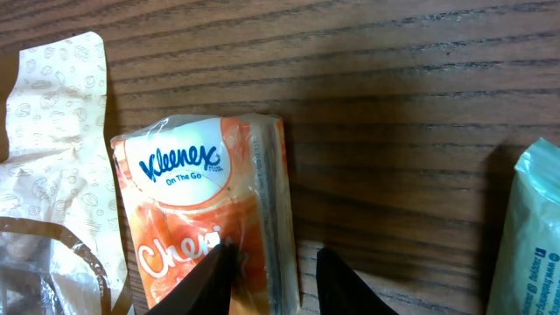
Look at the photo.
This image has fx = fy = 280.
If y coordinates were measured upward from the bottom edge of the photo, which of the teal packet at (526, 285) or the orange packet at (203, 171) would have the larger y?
The orange packet.

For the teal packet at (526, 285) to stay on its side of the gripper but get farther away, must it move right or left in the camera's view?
Right.

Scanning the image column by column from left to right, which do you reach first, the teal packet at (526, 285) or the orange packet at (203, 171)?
The orange packet.

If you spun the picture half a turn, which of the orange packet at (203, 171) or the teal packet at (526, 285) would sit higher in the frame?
The teal packet.

